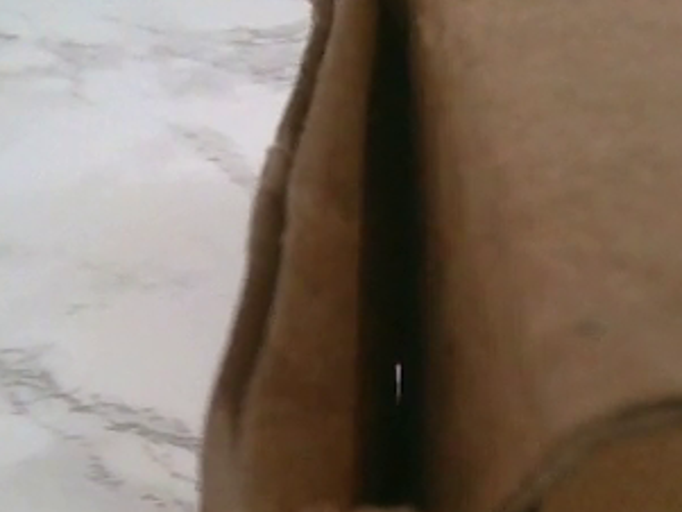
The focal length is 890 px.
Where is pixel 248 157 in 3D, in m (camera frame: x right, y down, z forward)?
(-0.030, -0.031, 0.296)

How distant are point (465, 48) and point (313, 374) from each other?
0.88 inches

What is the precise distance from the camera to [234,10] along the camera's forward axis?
0.36 m

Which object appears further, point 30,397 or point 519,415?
point 30,397

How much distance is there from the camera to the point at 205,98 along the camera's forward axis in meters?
0.32

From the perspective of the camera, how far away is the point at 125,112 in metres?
0.32

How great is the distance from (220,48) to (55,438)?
0.17m

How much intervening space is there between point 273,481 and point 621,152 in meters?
0.03

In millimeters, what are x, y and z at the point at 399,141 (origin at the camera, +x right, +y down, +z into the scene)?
(5, -9, 72)

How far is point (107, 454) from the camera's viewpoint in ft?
0.71

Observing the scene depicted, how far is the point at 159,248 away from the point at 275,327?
221mm

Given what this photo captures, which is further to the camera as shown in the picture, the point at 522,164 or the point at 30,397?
the point at 30,397

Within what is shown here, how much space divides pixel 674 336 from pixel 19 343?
9.04 inches

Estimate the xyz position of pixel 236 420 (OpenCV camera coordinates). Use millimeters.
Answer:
(-6, 9, 48)

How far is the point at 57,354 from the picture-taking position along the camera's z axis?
0.24 metres

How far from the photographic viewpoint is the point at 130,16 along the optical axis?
35.8 centimetres

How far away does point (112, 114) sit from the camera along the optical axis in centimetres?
31.4

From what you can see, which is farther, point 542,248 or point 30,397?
point 30,397

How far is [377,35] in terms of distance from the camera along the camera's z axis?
0.07 m

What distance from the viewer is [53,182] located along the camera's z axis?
0.953ft
